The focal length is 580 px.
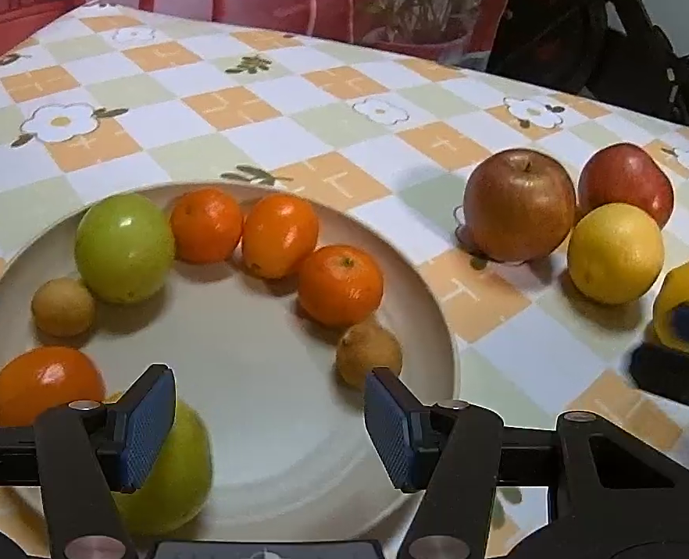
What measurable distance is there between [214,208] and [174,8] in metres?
0.702

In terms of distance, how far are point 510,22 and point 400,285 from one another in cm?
138.5

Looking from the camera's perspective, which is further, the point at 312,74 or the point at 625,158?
the point at 312,74

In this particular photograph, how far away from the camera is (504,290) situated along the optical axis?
31.4cm

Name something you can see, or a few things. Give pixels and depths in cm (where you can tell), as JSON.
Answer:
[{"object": "green apple", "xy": [169, 468]}, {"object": "plate", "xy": [427, 315], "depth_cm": 25.9}]

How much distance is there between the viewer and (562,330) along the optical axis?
0.300m

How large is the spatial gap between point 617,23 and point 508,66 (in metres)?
0.340

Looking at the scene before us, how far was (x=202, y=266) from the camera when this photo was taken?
27.8 cm

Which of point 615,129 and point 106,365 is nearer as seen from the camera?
point 106,365

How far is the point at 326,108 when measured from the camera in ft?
1.414

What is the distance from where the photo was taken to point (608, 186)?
1.110 feet

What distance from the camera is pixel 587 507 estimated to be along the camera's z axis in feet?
0.229

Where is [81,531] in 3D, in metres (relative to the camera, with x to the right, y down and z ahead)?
(-0.032, 0.032, 0.063)

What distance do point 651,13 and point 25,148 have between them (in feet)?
5.258

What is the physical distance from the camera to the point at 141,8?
77.9 cm

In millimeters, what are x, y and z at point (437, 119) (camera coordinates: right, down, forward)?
(76, -126, 450)

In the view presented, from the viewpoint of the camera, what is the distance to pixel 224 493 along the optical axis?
0.658ft

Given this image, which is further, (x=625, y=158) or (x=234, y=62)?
(x=234, y=62)
